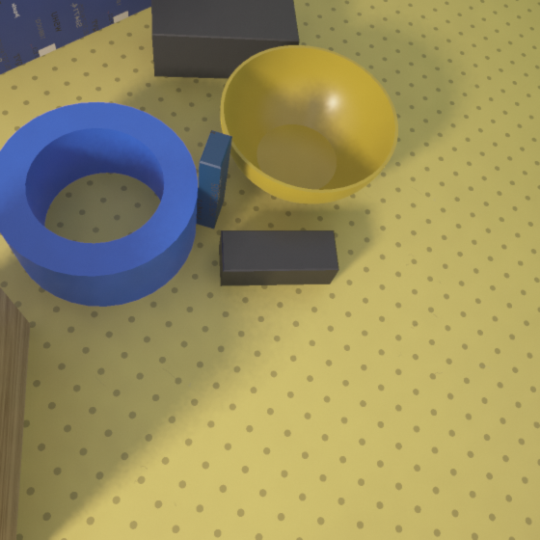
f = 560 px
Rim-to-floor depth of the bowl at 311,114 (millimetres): 48 mm
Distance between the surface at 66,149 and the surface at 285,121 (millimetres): 156 mm
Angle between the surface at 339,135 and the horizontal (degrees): 43°
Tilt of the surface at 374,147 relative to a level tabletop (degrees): 62°
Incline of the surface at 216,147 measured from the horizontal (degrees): 0°
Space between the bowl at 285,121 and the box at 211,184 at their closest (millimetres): 6 mm
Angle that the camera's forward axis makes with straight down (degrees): 25°
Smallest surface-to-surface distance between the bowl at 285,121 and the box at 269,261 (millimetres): 17 mm
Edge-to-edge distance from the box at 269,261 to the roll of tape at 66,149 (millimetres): 17 mm
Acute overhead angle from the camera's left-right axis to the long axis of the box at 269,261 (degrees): 4°
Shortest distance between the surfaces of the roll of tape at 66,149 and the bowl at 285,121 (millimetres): 25 mm
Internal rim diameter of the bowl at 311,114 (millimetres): 111 mm
